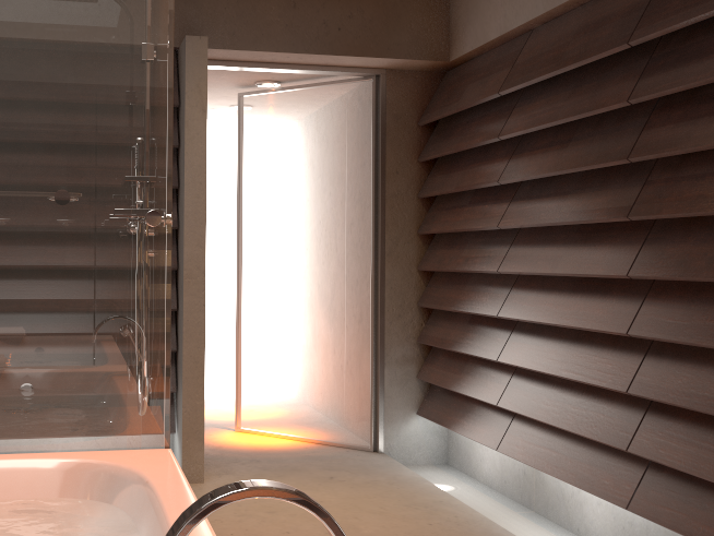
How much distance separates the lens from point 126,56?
2.51 m

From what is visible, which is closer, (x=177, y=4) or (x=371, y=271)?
(x=177, y=4)

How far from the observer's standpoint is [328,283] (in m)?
5.25

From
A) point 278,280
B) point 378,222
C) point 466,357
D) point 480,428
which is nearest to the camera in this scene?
point 480,428

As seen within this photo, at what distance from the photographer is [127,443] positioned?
8.28 feet

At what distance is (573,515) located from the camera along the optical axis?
3.92 meters

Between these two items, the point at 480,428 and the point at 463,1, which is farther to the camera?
the point at 463,1

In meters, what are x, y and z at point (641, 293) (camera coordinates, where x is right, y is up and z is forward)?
(0.94, -0.08, 3.28)

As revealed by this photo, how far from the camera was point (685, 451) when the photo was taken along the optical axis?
299 cm

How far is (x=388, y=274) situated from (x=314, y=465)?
41.5 inches

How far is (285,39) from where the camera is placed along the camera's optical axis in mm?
4643

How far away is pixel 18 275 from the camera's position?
2438 millimetres

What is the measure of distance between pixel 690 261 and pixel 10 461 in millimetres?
2002

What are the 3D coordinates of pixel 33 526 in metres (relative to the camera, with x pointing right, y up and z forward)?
(-0.70, -0.56, 2.07)

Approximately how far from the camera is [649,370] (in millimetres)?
3189

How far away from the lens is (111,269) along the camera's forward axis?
2507 millimetres

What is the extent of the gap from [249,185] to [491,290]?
5.90ft

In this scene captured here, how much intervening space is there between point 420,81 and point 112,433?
312 cm

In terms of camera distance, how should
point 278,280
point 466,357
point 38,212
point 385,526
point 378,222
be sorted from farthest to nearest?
point 278,280 > point 378,222 > point 466,357 > point 385,526 > point 38,212

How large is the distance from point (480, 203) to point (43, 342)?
251 cm

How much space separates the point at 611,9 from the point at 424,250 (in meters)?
1.90

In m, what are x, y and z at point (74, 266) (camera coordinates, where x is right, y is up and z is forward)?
(-0.74, 0.00, 2.48)

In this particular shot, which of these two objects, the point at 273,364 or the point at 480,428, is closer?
the point at 480,428
